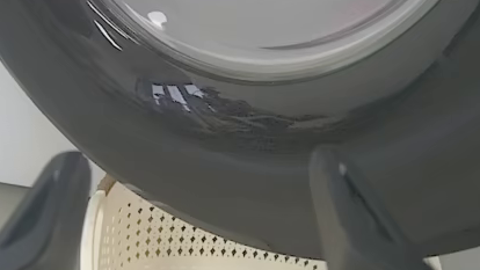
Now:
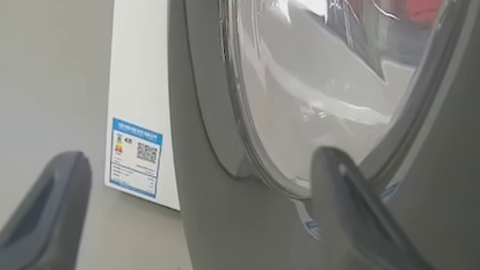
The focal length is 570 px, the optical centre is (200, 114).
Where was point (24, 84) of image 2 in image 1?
out of view
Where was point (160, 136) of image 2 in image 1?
out of view
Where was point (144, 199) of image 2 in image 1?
out of view
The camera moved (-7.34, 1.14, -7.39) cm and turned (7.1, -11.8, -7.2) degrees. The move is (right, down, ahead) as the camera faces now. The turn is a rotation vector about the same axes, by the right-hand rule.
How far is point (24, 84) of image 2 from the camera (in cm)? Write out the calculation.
Match in image 1: out of view, so can't triangulate
Estimated depth ≈ 85.5 cm
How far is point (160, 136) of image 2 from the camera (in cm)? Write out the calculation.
Match in image 1: out of view, so can't triangulate
Estimated depth ≈ 65.6 cm
